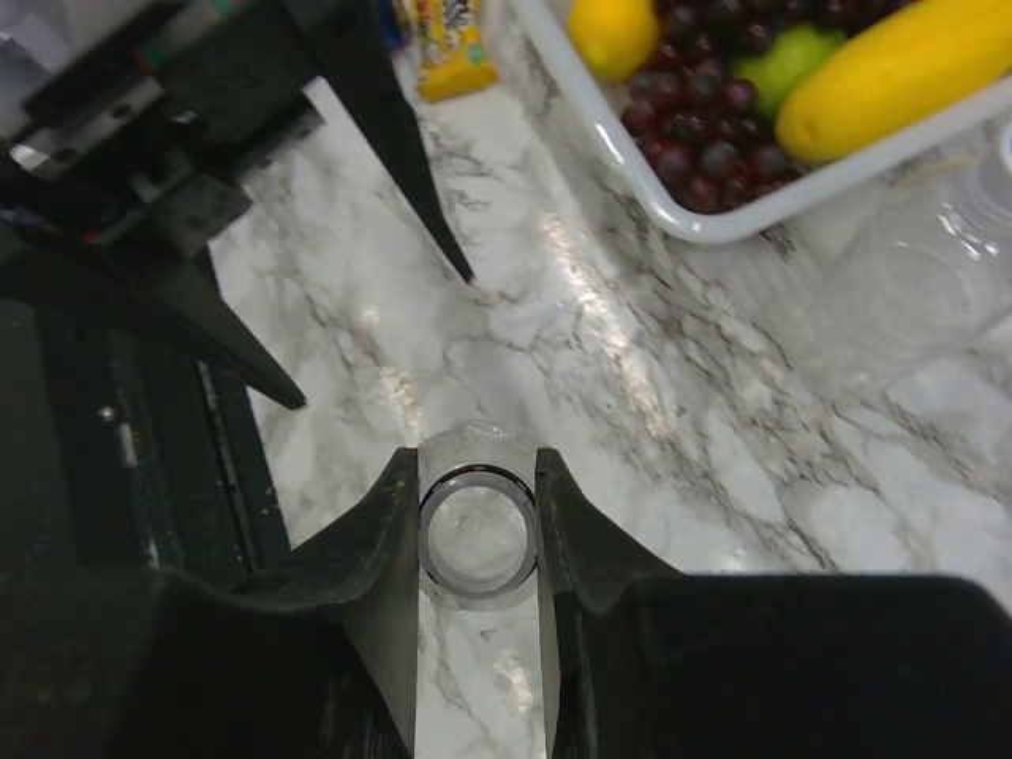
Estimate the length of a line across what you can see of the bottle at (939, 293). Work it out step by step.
Physical size ≈ 6.2 cm
Endpoints: (876, 213), (974, 338)
Size in the image = √((974 - 876)² + (338 - 213)²) = 159 px
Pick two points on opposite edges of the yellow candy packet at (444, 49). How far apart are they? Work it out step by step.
Physical size ≈ 4.9 cm
Endpoints: (422, 51), (485, 47)
Size in the image = √((485 - 422)² + (51 - 47)²) = 63 px
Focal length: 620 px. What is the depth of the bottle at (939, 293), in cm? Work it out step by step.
Depth = focal length · physical size / size in the image = 620 · 6.2 / 159 = 24.2 cm
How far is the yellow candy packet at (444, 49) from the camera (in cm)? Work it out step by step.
Depth = focal length · physical size / size in the image = 620 · 4.9 / 63 = 48.2 cm
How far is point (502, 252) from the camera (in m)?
0.438
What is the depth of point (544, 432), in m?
0.403
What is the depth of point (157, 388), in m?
0.475
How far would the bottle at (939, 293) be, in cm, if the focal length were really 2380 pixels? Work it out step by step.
Depth = focal length · physical size / size in the image = 2380 · 6.2 / 159 = 92.8 cm
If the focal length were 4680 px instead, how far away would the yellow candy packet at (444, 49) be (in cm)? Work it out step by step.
Depth = focal length · physical size / size in the image = 4680 · 4.9 / 63 = 364.0 cm
